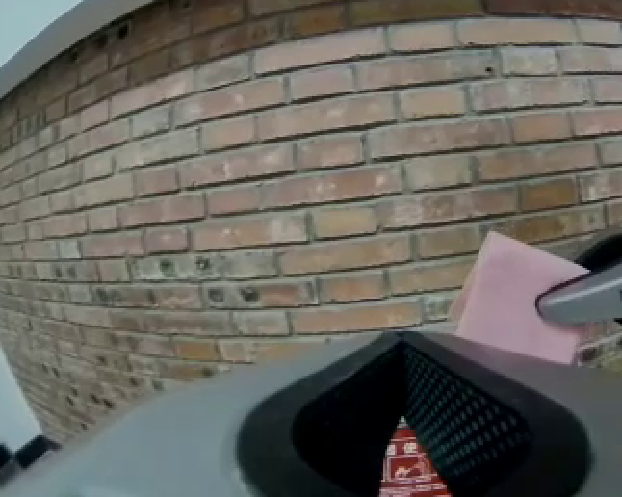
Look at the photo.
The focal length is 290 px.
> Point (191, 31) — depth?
483 mm.
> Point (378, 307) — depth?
507 mm.
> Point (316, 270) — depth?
521 mm.
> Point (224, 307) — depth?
595 mm.
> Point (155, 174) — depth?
573 mm.
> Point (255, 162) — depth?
505 mm.
